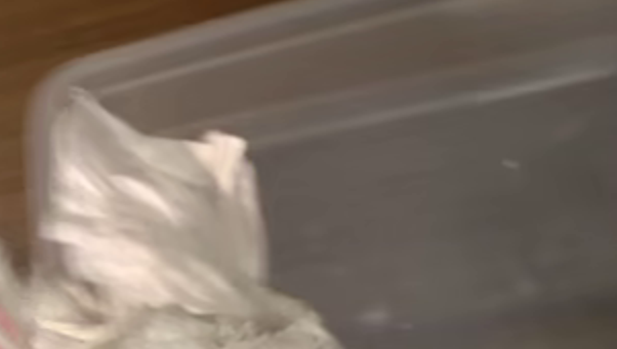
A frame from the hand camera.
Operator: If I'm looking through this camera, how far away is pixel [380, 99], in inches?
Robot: 11.8
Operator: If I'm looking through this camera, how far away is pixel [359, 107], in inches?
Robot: 11.9
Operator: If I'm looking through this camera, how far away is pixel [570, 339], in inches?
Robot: 10.9
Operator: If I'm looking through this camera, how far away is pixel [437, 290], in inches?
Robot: 11.2
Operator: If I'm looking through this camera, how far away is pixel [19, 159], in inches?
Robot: 12.1
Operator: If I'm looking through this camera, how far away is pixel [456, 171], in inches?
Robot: 11.6
